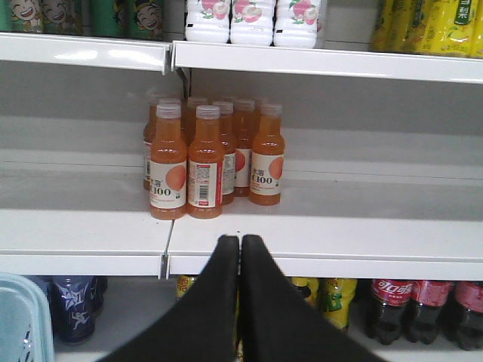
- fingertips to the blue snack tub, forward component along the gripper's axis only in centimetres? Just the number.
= 17.2
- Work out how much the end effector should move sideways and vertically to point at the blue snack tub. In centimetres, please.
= left: 19.6, down: 19.0
